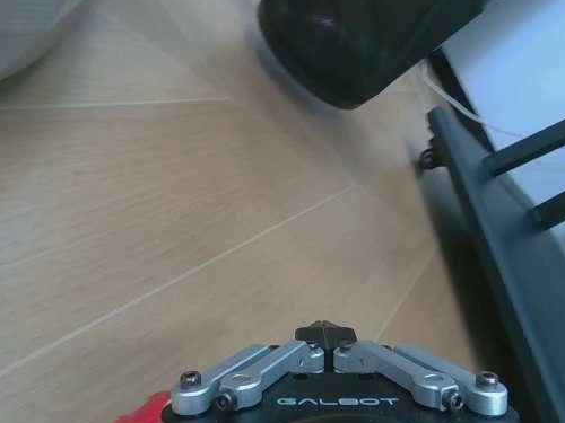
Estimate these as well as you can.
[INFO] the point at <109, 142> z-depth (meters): 0.324
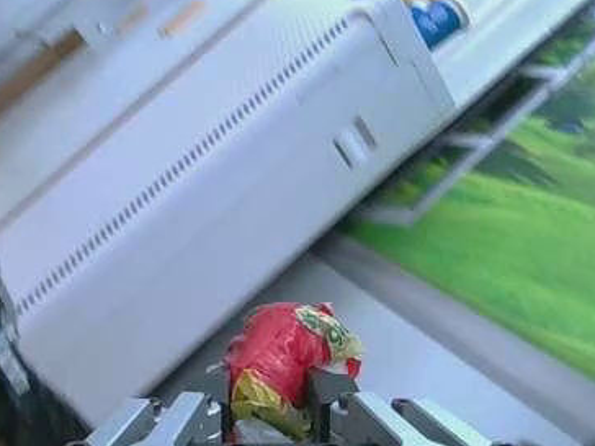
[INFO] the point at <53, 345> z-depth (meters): 1.080
